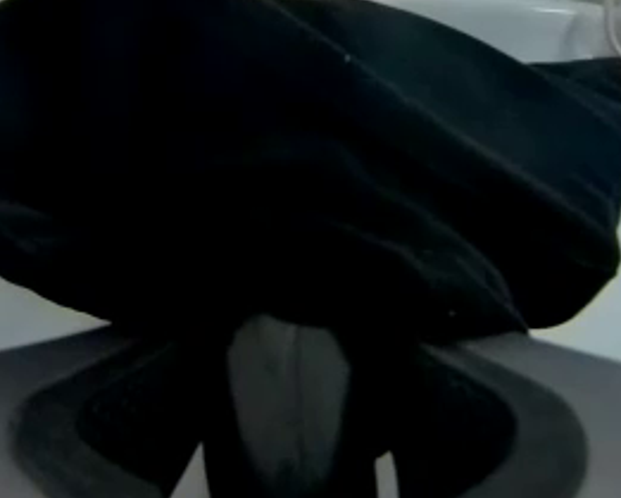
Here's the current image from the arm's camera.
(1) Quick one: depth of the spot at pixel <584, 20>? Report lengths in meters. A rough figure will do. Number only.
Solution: 0.20
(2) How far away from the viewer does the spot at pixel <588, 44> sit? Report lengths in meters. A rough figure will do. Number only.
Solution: 0.21
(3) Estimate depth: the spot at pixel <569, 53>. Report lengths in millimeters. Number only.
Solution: 222
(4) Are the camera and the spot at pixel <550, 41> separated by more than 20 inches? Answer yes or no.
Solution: no
